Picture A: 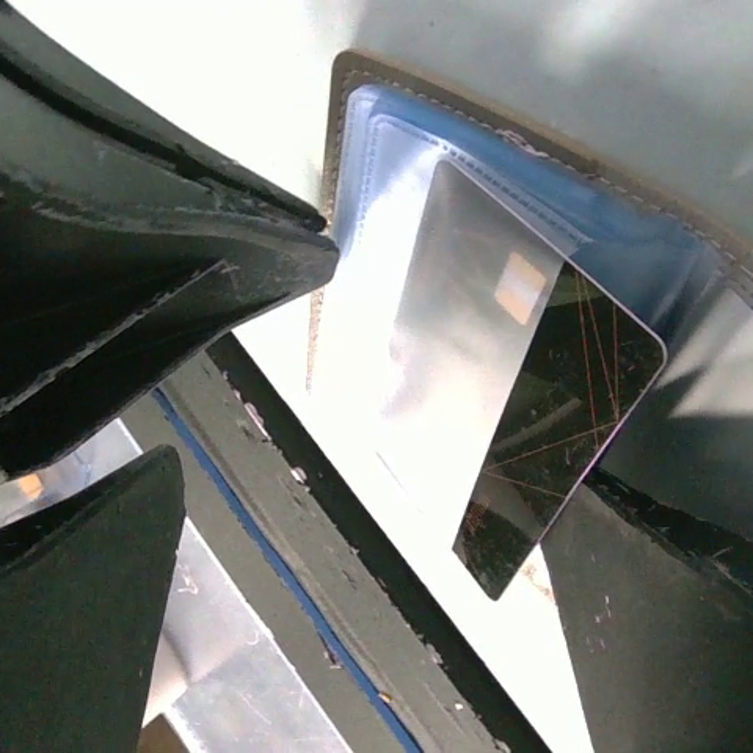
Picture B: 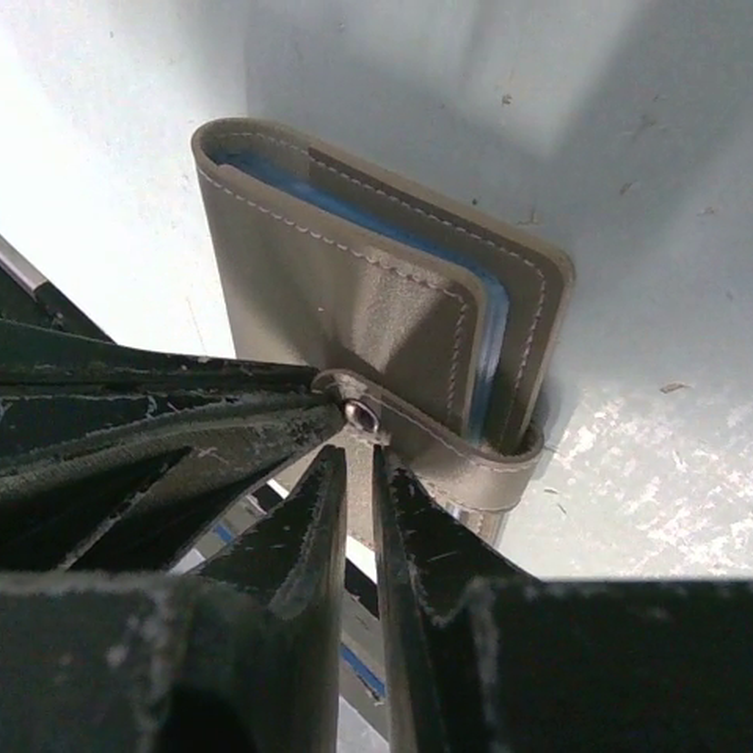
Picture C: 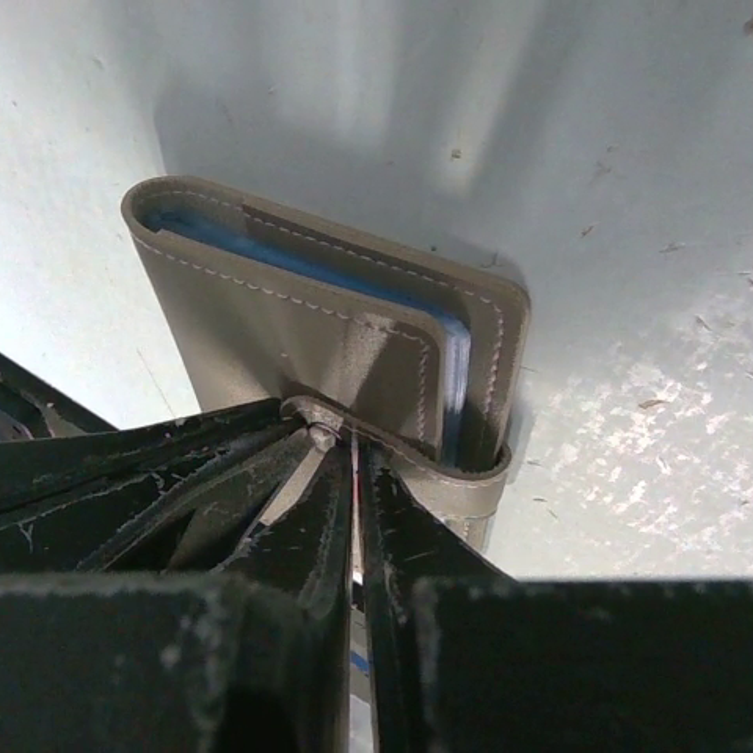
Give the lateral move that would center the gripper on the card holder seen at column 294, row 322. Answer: left by 1.2 cm
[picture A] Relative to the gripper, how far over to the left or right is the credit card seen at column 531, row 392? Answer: right by 3.2 cm
